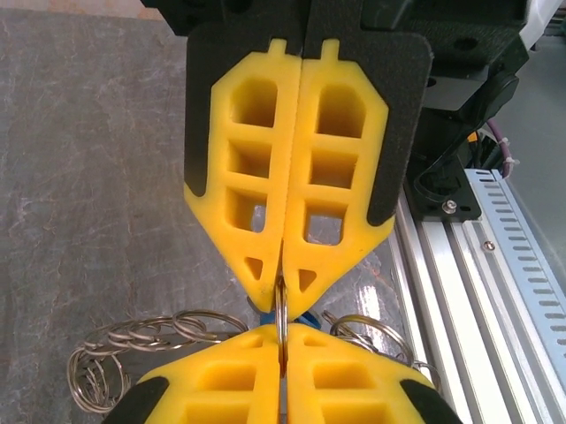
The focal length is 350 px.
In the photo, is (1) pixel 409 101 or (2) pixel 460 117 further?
(2) pixel 460 117

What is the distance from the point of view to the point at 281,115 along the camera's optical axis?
0.256 ft

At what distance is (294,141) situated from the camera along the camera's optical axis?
0.261 ft

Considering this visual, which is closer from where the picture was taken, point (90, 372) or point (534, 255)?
point (90, 372)

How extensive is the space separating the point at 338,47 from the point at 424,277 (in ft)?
0.908

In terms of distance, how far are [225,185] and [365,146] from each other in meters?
0.034

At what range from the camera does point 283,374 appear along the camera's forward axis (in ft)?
0.250

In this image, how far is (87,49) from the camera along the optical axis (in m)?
0.460

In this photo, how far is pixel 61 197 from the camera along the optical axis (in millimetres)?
322

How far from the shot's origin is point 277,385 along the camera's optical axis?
0.207 feet

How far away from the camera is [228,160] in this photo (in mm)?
85

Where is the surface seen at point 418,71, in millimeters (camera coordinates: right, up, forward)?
(29, 29, 71)

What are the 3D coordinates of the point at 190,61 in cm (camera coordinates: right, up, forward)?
(-2.0, 3.5, 8.0)

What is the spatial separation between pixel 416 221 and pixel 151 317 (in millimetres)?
257

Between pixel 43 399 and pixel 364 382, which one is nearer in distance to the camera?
pixel 364 382

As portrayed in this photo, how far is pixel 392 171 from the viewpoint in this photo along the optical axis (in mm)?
77

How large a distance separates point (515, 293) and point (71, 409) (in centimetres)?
35.8
